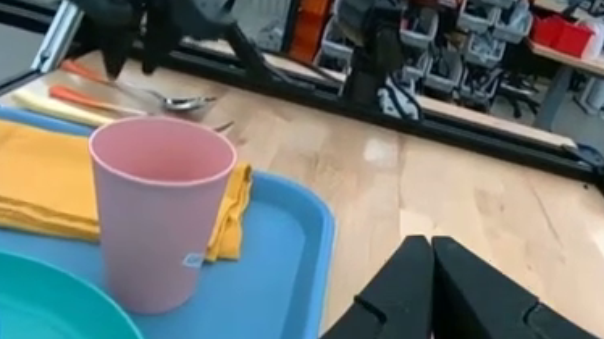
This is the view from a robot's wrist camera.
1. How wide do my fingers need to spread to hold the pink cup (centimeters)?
My estimate is 6.7 cm.
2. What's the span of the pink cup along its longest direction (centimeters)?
Around 12.1 cm, longest side.
